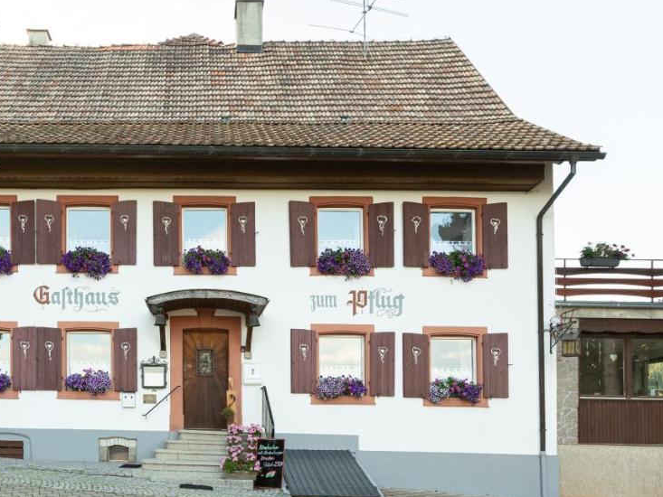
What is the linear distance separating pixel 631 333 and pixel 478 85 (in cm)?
556

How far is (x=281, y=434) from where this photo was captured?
13.2 meters

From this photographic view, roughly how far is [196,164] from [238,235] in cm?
140

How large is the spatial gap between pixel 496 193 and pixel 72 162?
7.26 meters

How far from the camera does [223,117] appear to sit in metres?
14.8

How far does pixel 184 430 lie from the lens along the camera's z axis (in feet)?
43.5

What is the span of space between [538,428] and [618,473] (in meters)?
1.78

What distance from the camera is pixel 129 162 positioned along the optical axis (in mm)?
13140

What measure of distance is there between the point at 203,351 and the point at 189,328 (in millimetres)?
480

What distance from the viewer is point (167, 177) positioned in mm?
13230

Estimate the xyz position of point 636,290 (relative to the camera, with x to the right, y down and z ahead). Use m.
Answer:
(5.38, 0.75, 14.37)

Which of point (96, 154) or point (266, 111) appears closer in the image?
point (96, 154)

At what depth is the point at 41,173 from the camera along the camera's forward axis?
13.1 metres

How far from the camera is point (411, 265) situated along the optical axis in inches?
533

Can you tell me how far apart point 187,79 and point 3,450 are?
8075mm

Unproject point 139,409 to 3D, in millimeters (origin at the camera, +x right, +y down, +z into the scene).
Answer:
(-3250, 2735, 13121)

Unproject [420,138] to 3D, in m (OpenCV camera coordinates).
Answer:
(1.50, -1.87, 13.56)

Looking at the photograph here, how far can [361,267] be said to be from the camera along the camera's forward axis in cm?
1335

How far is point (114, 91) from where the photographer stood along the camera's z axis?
1548 centimetres
